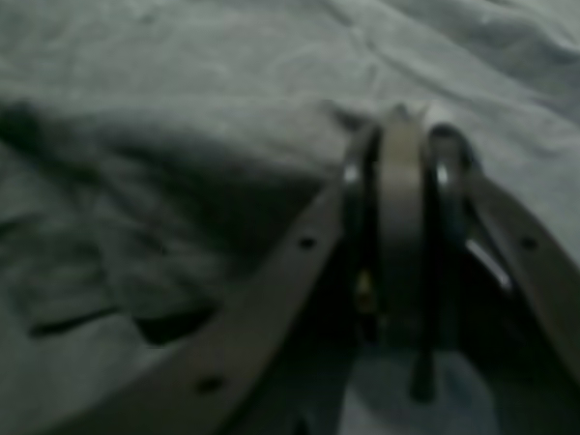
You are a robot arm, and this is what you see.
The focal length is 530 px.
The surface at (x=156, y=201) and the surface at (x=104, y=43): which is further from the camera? The farther one is the surface at (x=104, y=43).
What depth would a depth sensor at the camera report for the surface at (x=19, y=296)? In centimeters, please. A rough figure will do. Estimated at 18 cm.
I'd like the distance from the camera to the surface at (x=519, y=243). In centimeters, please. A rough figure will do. It's roughly 8 cm from the lens.
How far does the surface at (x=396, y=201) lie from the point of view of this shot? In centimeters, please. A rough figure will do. Roughly 9 cm from the viewpoint.
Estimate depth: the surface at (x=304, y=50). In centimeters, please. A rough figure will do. Maybe 23 cm.
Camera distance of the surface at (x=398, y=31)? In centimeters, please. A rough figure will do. Somewhere near 23 cm.
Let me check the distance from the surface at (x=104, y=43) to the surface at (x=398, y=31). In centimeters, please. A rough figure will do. Around 12 cm, point to point.
